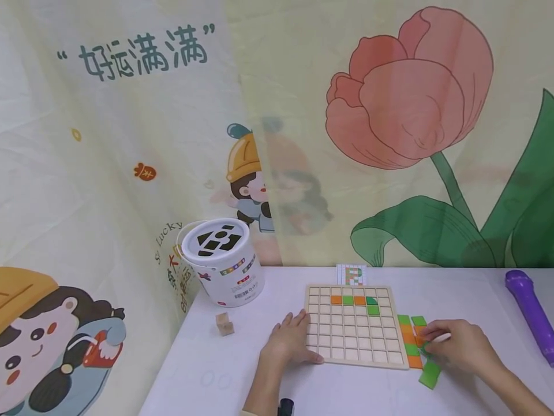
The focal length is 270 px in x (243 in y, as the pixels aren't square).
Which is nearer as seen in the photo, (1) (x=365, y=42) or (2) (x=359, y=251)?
(1) (x=365, y=42)

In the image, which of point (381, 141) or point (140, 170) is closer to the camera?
point (381, 141)

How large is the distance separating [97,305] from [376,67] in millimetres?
707

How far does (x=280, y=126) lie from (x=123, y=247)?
44.7 cm

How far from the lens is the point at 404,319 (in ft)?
2.116

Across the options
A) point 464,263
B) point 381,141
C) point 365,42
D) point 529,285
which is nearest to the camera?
point 365,42

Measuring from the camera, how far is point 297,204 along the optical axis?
707mm

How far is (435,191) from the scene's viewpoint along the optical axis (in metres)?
0.631

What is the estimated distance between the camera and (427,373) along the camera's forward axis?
21.35 inches

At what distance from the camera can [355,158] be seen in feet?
1.960

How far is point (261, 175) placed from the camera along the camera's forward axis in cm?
68.6

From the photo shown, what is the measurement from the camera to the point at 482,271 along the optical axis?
2.385 feet

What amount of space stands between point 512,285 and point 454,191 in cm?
28.7

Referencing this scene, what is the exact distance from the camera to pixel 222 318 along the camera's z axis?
66.8 centimetres

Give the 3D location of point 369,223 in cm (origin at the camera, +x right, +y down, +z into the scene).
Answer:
(23.9, 4.4, 70.9)

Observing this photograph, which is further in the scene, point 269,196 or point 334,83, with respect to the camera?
point 269,196

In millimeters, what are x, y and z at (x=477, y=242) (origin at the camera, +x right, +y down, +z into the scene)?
(512, 98, 705)

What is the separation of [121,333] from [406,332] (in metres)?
0.617

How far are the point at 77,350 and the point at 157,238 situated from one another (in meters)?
0.360

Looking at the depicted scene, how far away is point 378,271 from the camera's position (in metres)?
0.783

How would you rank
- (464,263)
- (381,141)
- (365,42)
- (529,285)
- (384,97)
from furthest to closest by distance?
(464,263)
(529,285)
(381,141)
(384,97)
(365,42)

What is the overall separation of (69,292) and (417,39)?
75.7cm

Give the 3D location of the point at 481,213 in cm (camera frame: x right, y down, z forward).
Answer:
(48.3, 1.4, 65.1)
